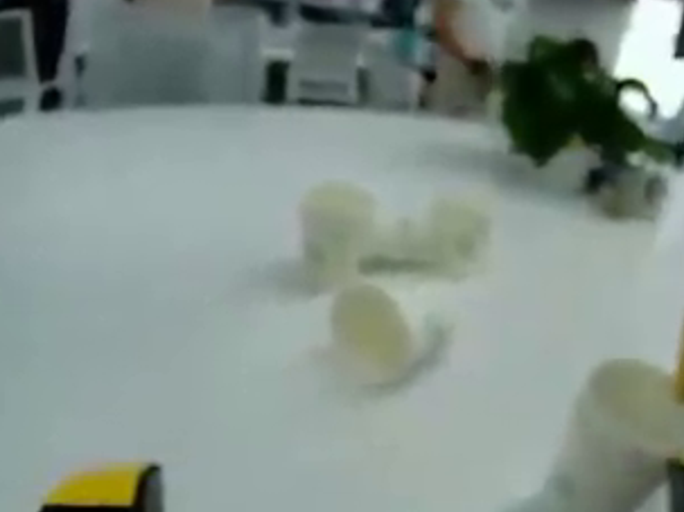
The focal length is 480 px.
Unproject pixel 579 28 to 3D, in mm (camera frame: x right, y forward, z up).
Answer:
(2918, 5072, 2938)

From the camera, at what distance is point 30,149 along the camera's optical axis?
28.01 inches

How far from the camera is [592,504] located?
20.8cm

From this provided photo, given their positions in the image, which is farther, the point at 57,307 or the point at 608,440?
the point at 57,307

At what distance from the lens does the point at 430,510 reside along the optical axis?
0.804 ft

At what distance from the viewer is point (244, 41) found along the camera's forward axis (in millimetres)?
1138

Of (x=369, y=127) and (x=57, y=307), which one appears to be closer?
(x=57, y=307)

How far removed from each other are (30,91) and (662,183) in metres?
2.212

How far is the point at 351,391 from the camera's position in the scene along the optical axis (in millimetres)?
331

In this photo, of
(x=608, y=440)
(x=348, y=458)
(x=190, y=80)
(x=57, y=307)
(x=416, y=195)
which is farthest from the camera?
(x=190, y=80)

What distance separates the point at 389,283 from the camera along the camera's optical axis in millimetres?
481

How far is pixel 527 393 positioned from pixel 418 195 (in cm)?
44.3

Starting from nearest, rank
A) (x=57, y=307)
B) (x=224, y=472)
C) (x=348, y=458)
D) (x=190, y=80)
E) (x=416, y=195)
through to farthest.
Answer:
(x=224, y=472) → (x=348, y=458) → (x=57, y=307) → (x=416, y=195) → (x=190, y=80)

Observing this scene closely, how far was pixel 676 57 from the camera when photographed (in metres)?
1.854

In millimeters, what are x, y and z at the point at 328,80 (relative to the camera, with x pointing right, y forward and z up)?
(-106, 2970, 1135)

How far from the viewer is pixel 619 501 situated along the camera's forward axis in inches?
7.72

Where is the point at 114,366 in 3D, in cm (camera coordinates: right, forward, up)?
(-16.7, 31.5, -7.8)

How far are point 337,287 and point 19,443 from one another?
310 mm

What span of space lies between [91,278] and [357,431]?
0.284 meters

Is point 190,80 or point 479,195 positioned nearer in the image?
point 479,195

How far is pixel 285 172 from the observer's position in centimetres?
74.2

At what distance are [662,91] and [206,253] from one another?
5717 millimetres

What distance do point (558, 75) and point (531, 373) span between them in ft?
2.099
